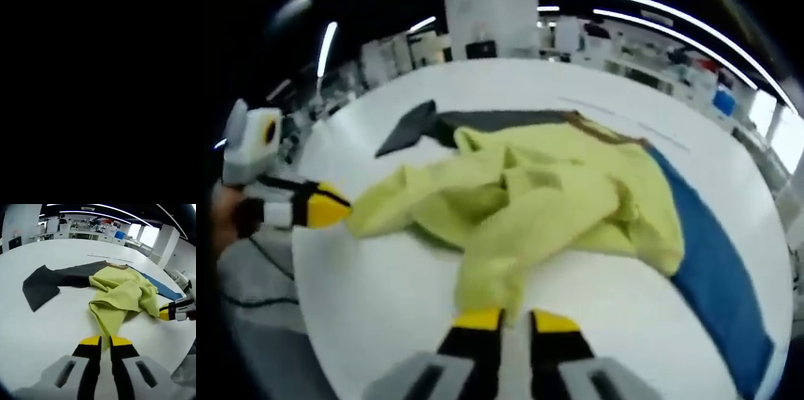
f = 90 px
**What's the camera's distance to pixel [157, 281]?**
0.370 m

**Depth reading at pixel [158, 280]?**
0.397 m

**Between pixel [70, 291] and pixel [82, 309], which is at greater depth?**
Pixel [70, 291]

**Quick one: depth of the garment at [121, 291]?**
0.202 m

